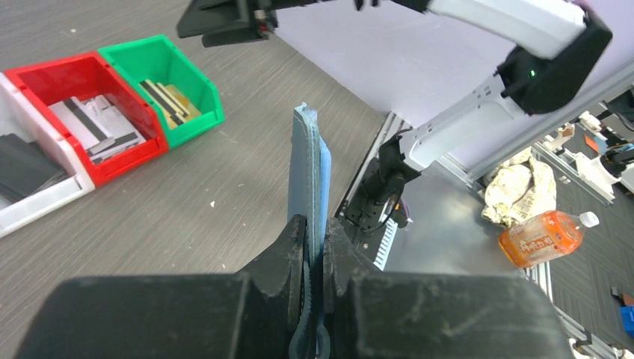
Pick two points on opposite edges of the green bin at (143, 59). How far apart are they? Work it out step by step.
Real size: about 18.5 cm
Edge pixels: (135, 40), (203, 131)
Apparent size = sqrt((203 - 135)^2 + (131 - 40)^2) = 114 px
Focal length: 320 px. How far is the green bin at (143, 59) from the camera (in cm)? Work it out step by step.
Depth = focal length * real size / apparent size = 320 * 18.5 / 114 = 51.9 cm
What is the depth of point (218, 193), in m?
0.55
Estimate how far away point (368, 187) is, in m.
0.68
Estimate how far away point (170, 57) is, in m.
0.58
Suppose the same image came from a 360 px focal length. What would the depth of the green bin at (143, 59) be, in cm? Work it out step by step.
Depth = focal length * real size / apparent size = 360 * 18.5 / 114 = 58.4 cm
